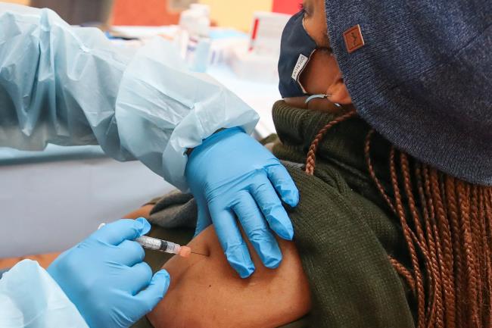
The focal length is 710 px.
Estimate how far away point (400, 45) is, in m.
0.77
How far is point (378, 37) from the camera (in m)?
0.78
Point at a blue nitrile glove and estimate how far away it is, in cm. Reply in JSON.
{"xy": [241, 196], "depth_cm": 85.2}
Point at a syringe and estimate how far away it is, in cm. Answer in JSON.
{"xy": [163, 245], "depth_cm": 82.1}
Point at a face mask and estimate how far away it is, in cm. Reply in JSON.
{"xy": [294, 56], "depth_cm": 89.5}
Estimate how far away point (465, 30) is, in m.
0.74
